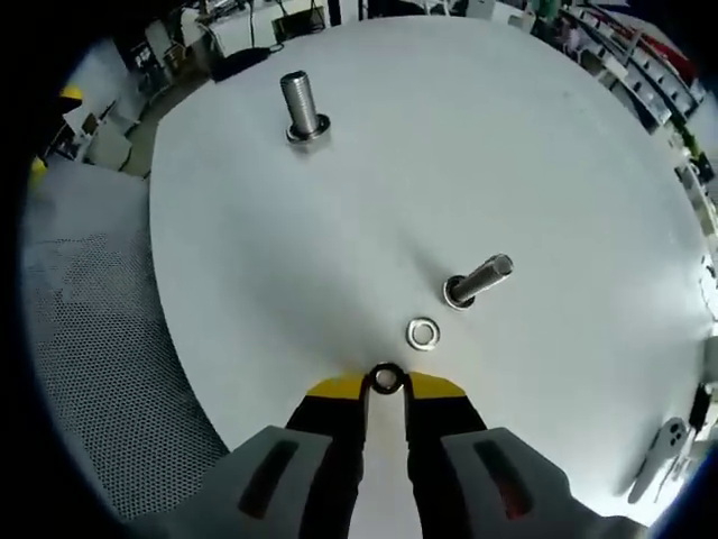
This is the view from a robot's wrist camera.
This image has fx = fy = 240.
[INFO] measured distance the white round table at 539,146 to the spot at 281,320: 27 cm
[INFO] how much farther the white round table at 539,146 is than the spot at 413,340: 5 cm
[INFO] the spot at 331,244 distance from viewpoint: 14 cm
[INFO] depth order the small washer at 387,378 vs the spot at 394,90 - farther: The spot at 394,90
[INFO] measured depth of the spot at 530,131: 18 cm
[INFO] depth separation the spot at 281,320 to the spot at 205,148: 5 cm
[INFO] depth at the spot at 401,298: 13 cm
